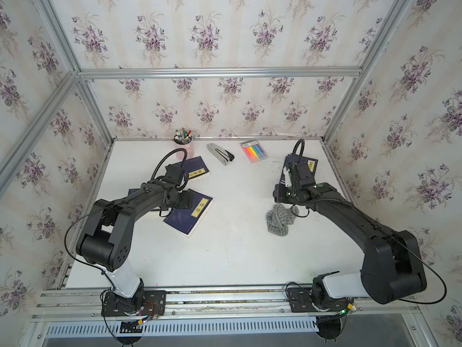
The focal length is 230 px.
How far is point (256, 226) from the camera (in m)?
0.926
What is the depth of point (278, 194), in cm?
80.3
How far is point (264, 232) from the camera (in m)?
0.910
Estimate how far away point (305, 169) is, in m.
0.697
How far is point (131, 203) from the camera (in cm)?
53.7
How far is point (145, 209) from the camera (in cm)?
58.3
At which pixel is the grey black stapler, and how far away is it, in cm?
(224, 158), 112.1 cm
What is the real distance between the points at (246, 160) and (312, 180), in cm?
48.4
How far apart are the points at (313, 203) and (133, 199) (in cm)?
47.0
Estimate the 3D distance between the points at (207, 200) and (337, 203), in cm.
52.6
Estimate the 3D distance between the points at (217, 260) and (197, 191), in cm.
30.8
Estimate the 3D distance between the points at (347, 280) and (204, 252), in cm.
46.7
